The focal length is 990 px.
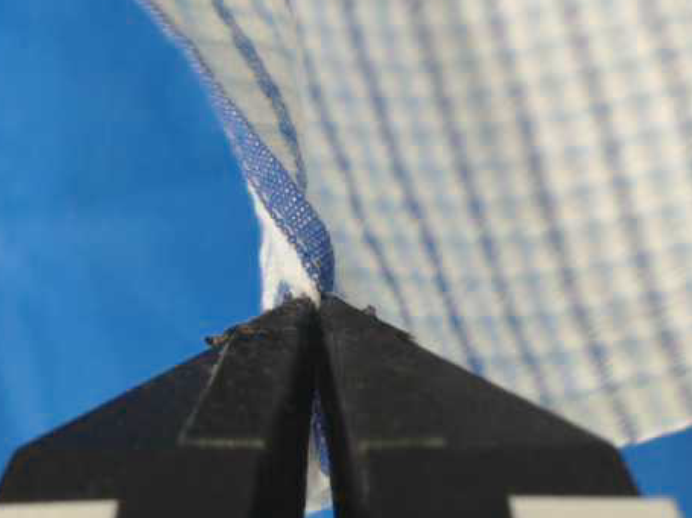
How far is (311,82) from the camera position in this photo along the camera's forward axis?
34.4 cm

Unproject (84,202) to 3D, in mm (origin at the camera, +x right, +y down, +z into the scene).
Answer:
(-88, -19, 331)

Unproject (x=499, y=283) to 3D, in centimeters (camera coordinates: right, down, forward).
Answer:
(5.1, 0.8, 33.0)

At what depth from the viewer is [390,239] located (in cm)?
33.3

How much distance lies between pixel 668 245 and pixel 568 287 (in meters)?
0.04

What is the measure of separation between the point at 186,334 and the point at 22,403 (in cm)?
5.7

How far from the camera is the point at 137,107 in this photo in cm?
33.8

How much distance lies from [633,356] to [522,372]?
0.04 meters

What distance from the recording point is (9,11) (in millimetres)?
344

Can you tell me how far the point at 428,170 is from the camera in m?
0.34

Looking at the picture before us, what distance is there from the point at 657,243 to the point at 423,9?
0.11 m

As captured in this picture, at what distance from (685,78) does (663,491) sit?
14.1 cm

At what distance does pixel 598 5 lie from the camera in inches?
13.80

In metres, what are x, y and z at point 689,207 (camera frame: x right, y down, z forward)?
(0.116, -0.017, 0.337)

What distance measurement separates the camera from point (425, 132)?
0.34 metres

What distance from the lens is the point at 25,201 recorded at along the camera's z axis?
1.084ft

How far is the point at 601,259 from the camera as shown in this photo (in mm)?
333
